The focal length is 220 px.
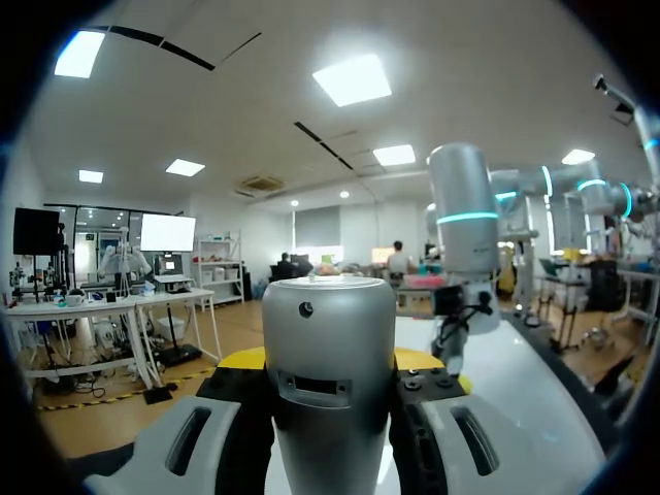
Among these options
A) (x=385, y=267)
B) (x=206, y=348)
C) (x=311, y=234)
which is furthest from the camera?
(x=311, y=234)

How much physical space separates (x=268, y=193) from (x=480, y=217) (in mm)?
5185

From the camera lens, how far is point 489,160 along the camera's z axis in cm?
289.0

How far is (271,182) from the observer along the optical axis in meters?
4.181

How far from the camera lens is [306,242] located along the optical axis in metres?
5.938

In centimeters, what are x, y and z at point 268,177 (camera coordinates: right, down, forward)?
(-130.4, -151.7, 397.5)

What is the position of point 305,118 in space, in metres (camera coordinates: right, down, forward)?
(-0.345, -1.618, 2.204)

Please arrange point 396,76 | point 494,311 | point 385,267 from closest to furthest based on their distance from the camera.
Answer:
1. point 494,311
2. point 396,76
3. point 385,267

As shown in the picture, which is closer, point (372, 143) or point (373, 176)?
point (372, 143)

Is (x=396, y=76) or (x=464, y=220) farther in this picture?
(x=396, y=76)

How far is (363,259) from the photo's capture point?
5.488 metres

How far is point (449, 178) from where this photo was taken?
26.3 cm

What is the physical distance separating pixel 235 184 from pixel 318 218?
2462 millimetres

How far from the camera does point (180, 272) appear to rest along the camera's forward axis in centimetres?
184.7

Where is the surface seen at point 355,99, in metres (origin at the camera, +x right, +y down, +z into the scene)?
(0.205, -1.573, 1.798)

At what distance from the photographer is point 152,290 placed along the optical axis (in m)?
1.369

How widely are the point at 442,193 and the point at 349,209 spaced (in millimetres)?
5448

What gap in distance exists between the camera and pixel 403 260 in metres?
4.100

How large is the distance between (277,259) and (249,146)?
3.880 meters

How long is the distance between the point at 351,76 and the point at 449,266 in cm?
197.6

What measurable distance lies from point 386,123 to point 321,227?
3744mm

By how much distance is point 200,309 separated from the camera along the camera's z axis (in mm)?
3749

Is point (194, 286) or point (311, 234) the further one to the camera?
point (311, 234)
